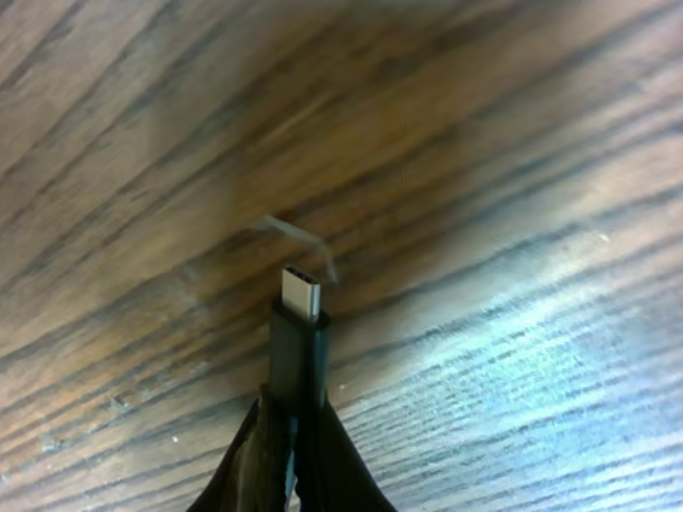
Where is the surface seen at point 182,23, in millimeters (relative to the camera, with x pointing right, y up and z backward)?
(-23, 34, -66)

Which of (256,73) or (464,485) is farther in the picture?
(464,485)

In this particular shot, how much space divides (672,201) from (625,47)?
25 millimetres

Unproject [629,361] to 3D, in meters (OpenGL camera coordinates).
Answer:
(0.053, -0.019, -0.089)

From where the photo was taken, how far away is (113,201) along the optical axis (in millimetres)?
78

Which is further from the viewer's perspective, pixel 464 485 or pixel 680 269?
pixel 464 485

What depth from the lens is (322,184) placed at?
0.249 ft

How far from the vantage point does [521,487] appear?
10.3cm

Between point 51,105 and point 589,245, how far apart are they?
9.1 centimetres

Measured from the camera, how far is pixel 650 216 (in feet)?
0.252

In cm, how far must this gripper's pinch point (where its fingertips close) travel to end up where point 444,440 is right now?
3.0

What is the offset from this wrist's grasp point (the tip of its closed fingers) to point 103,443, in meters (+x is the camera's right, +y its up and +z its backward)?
(-0.048, -0.009, -0.008)

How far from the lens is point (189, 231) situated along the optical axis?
0.080 meters

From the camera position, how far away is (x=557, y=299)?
3.28 inches

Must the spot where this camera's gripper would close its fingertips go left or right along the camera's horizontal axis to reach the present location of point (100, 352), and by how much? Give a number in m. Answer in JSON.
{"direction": "left", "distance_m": 0.042}

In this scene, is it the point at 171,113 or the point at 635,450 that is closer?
the point at 171,113

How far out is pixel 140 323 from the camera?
3.49 inches

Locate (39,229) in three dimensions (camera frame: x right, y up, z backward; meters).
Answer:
(-0.056, 0.005, -0.081)

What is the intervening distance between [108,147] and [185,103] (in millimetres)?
16

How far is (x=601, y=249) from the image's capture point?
0.079 meters

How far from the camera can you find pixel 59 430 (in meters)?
0.102

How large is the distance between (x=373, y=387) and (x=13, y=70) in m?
0.085

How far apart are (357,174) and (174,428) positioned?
70 millimetres
